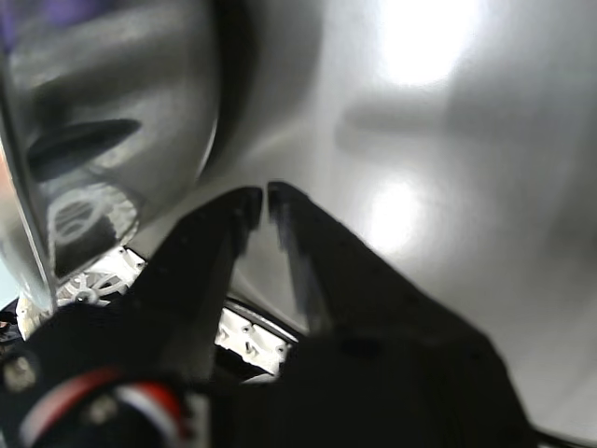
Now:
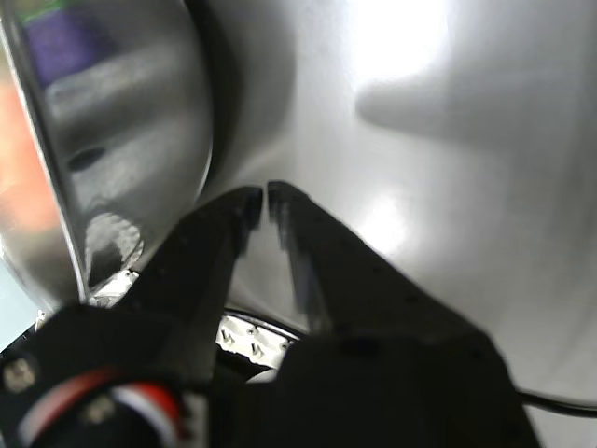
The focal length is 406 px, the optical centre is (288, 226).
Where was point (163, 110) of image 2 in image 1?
[158, 77]
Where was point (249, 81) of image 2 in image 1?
[264, 51]
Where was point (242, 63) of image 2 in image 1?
[258, 31]
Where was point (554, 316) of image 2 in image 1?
[579, 353]
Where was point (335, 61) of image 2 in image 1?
[367, 35]
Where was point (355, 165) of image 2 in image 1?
[380, 160]
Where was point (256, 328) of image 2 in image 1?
[252, 325]
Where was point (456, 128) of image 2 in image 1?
[504, 130]
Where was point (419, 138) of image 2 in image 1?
[459, 136]
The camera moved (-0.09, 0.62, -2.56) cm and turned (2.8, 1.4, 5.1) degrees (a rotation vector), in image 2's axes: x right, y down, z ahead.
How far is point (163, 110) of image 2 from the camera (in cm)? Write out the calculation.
In image 1: (158, 77)
Lens distortion: too large to triangulate
Depth by eye ≈ 14.3 cm
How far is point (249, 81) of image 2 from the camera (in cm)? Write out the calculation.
In image 1: (264, 51)
Lens distortion: too large to triangulate
Depth by eye ≈ 17.2 cm
